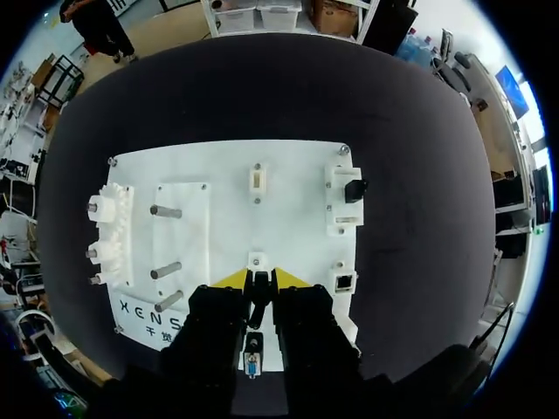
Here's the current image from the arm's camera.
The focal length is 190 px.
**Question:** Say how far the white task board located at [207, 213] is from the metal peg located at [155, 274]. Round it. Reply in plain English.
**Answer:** About 7 cm, straight-line.

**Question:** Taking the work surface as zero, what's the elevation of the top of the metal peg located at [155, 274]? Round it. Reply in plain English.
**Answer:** It reaches 6 cm.

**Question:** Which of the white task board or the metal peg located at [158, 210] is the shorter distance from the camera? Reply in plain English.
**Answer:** The metal peg is in front.

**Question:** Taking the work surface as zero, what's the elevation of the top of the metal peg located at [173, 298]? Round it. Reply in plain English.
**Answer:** Its top is 6 cm up.

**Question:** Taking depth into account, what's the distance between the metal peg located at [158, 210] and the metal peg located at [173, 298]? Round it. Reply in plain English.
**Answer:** Best guess: 8 cm.

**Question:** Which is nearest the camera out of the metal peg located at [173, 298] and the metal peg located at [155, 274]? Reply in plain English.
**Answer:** Going with the metal peg located at [155, 274].

